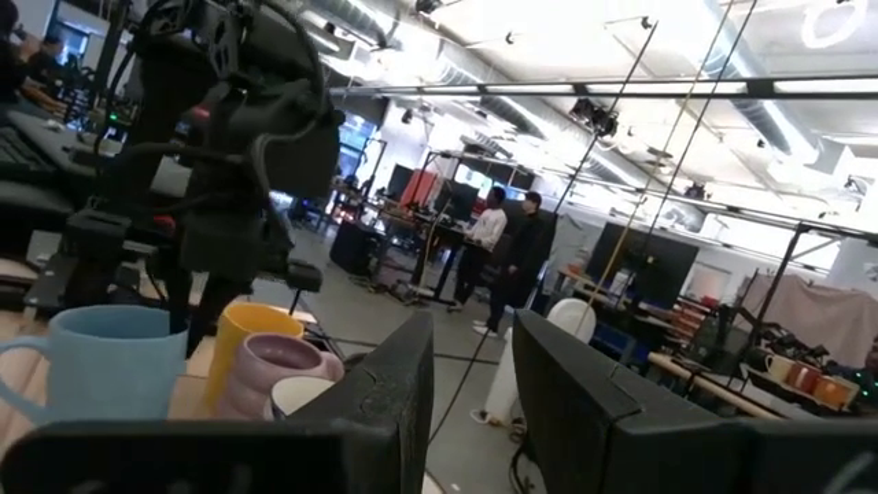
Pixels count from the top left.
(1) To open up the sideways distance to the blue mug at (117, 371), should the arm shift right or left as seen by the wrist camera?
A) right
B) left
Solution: A
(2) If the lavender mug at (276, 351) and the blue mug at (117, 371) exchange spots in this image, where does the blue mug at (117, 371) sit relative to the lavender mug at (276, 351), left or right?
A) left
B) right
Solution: B
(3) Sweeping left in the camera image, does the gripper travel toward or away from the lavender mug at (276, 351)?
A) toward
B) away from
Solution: A
